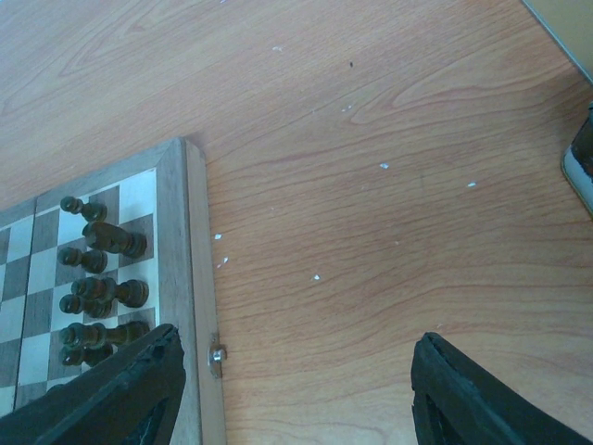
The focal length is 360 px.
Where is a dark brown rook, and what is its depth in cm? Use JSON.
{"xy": [106, 236], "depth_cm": 20.7}
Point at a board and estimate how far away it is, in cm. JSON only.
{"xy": [153, 194], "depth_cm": 24.2}
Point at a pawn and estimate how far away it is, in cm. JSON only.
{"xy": [94, 260], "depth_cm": 23.4}
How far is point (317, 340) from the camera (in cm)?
19.9
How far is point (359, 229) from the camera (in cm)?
20.6
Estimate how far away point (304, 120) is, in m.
0.241
